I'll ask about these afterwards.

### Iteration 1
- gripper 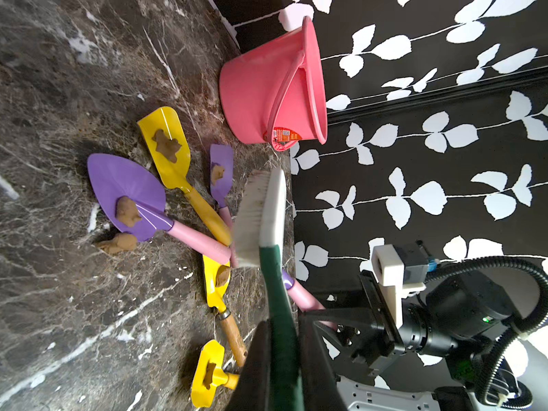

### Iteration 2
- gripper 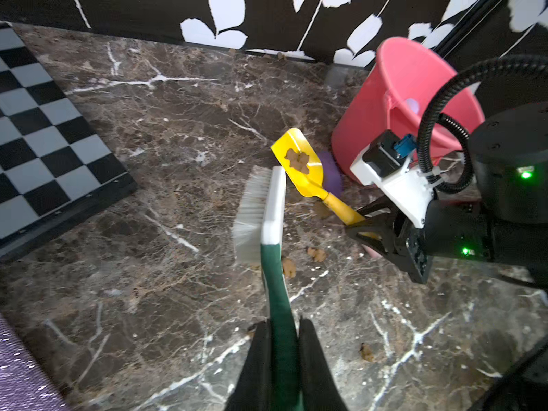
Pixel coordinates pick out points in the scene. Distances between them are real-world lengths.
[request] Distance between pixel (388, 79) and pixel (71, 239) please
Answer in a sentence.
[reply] The distance separating pixel (388, 79) and pixel (71, 239) is roughly 442 millimetres.
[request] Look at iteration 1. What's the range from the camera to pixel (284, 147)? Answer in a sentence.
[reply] Along the camera's viewing axis, pixel (284, 147) is 516 millimetres out.
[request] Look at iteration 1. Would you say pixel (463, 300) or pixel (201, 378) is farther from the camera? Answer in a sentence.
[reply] Of pixel (463, 300) and pixel (201, 378), the one with the larger depth is pixel (201, 378).
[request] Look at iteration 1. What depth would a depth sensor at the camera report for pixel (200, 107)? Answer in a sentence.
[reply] The estimated depth of pixel (200, 107) from the camera is 381 millimetres.
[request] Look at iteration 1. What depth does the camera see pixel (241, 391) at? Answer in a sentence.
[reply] The camera depth at pixel (241, 391) is 64 millimetres.
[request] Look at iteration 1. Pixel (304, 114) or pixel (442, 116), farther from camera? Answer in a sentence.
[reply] Given pixel (304, 114) and pixel (442, 116), the farther one from the lens is pixel (442, 116).
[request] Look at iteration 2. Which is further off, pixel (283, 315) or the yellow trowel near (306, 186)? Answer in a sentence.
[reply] Comparing pixel (283, 315) with the yellow trowel near (306, 186), the object at greater depth is the yellow trowel near (306, 186).
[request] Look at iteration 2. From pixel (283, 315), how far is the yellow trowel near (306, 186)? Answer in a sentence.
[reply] The distance of pixel (283, 315) from the yellow trowel near (306, 186) is about 251 millimetres.
